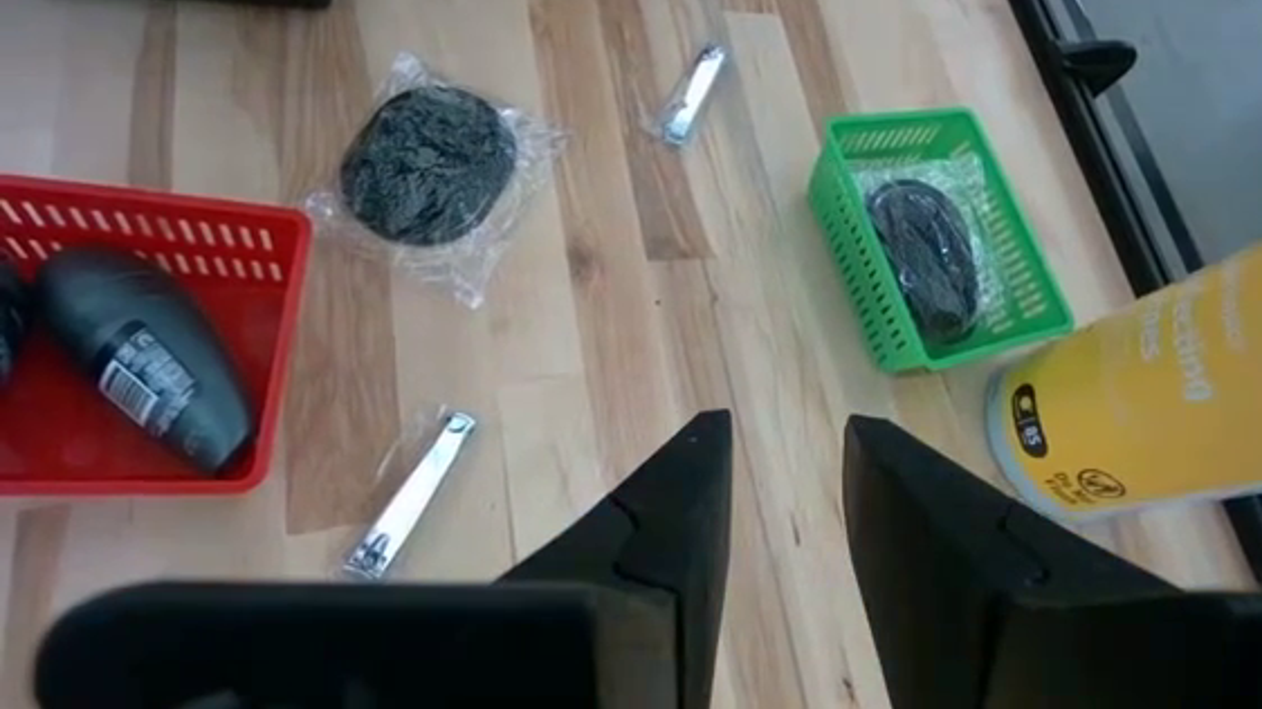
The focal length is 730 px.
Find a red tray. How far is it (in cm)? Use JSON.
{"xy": [232, 245], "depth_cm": 30.3}
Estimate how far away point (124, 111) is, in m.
0.340
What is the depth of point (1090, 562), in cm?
6.3
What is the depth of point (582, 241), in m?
0.395
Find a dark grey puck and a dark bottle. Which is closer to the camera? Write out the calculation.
Dark grey puck: pixel (427, 171), depth: about 37.3 cm
Dark bottle: pixel (122, 317), depth: about 26.6 cm
Compare the depths: 26.6 < 37.3
Closer to the camera: dark bottle
